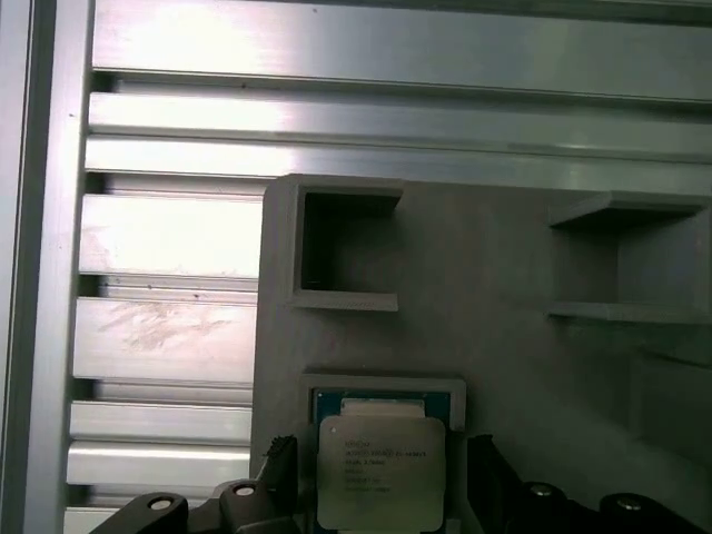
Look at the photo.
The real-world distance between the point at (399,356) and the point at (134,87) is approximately 5.9 in.
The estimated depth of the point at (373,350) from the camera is 6.5 in.
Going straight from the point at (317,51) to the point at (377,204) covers 3.0 in.
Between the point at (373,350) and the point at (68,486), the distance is 5.1 in.
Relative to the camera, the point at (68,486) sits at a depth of 6.6 in.
